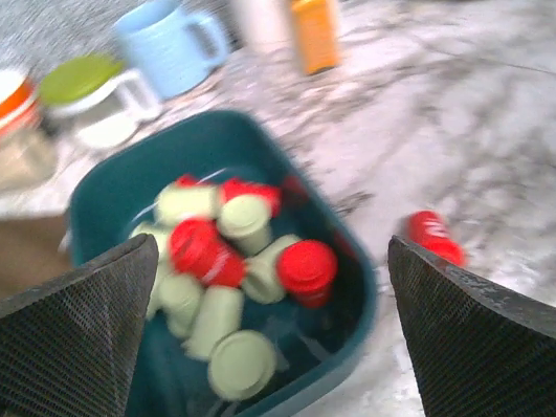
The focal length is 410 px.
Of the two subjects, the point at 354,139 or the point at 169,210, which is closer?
the point at 169,210

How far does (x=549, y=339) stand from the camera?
62 mm

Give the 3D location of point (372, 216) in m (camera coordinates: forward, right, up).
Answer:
(0.321, 0.073, -0.006)

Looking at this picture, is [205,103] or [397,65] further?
[205,103]

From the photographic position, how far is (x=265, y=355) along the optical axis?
224 millimetres

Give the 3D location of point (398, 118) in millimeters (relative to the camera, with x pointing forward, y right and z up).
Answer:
(385, 114, 85)

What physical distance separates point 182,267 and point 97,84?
257mm

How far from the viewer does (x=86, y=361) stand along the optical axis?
0.098 meters

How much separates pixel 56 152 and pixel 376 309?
437 millimetres

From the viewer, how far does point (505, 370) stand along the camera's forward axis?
0.241 feet

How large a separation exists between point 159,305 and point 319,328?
114mm

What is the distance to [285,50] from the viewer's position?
1.587 ft

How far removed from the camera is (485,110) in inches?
14.41

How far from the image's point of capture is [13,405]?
0.072 meters

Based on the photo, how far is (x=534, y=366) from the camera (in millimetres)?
65

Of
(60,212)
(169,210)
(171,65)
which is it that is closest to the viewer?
(169,210)

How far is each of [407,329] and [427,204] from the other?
0.206m

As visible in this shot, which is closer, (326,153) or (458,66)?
(326,153)

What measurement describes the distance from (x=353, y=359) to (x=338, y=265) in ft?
0.242

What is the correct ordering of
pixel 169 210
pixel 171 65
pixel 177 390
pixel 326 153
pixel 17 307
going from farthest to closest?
pixel 171 65, pixel 326 153, pixel 169 210, pixel 177 390, pixel 17 307

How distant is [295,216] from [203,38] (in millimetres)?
270

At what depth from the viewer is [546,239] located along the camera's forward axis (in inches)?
10.89

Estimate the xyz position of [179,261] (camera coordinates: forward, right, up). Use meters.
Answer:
(0.252, -0.060, -0.032)
